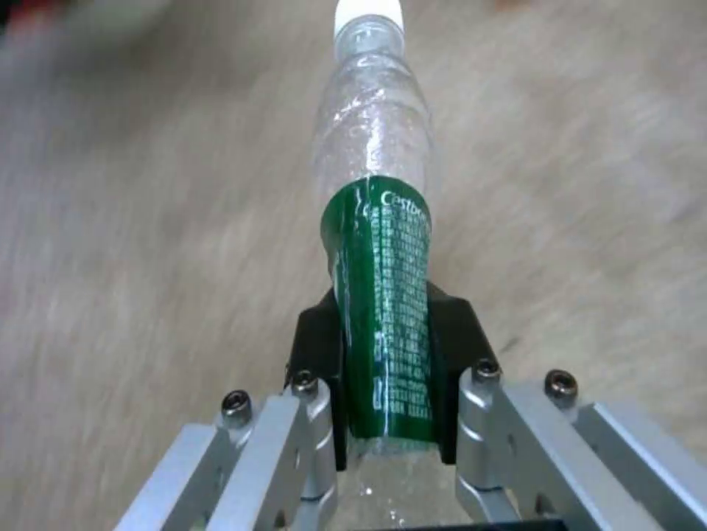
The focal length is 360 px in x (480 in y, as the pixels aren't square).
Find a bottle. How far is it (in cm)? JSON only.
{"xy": [371, 161], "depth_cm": 12.1}
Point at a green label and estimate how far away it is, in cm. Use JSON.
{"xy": [376, 227], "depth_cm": 11.2}
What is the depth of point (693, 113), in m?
0.36
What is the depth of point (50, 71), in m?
0.36
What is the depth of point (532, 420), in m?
0.07
